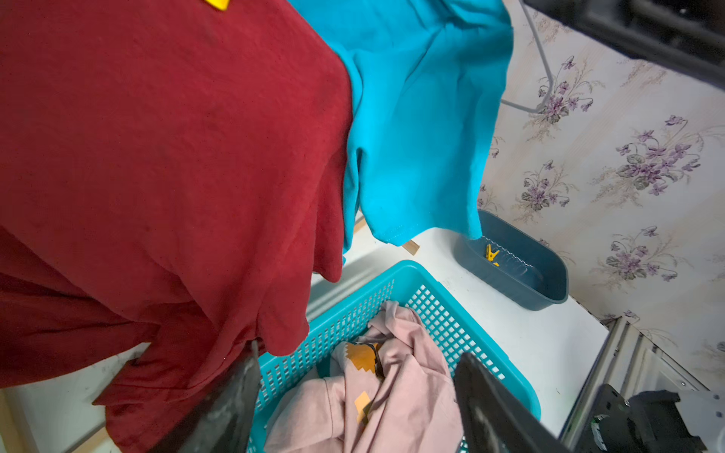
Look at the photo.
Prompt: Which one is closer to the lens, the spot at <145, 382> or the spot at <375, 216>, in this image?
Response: The spot at <375, 216> is nearer the lens.

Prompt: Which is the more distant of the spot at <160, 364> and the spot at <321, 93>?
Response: Probably the spot at <160, 364>.

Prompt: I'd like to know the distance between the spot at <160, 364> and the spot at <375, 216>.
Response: I'd say 34.5 cm.

